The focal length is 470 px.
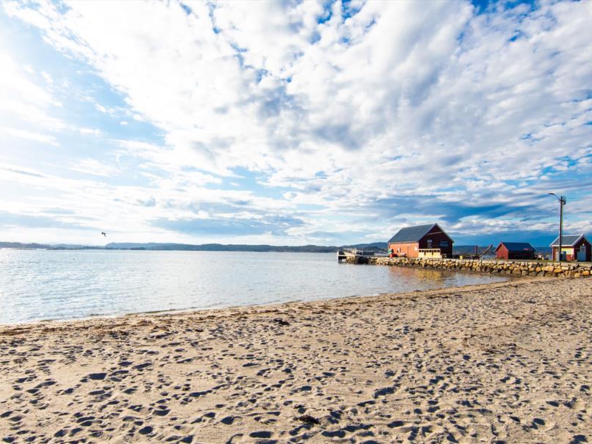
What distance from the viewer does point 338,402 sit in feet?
19.4

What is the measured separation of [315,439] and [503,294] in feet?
59.4

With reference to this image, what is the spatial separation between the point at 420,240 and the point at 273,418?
67.2 m

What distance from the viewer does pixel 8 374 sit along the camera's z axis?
7260 millimetres

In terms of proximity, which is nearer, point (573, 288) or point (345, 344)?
point (345, 344)

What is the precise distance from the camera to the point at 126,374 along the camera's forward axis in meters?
7.28

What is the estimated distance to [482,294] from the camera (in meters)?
21.0

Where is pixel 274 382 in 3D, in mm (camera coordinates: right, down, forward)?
(-332, 2334, 6858)

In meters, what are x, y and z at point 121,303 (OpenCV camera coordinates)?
(-8.34, 3.87, 21.92)

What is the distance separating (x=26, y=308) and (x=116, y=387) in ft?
52.9

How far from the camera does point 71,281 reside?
3491cm

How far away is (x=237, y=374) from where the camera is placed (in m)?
7.32

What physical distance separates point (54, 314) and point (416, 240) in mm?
59875

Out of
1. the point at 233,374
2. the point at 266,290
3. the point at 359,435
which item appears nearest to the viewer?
the point at 359,435

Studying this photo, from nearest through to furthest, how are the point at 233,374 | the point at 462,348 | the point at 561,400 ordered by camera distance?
the point at 561,400
the point at 233,374
the point at 462,348

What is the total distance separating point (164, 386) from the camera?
21.7ft

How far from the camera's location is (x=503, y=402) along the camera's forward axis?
19.4 feet

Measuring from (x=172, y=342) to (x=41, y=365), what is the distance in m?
2.67

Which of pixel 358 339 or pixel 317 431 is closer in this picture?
pixel 317 431

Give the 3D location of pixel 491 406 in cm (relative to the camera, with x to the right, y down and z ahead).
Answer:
(229, 220, 577)

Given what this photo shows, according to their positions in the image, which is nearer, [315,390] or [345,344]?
[315,390]

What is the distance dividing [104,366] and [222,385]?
94.6 inches

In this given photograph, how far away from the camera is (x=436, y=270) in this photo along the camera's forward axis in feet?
187
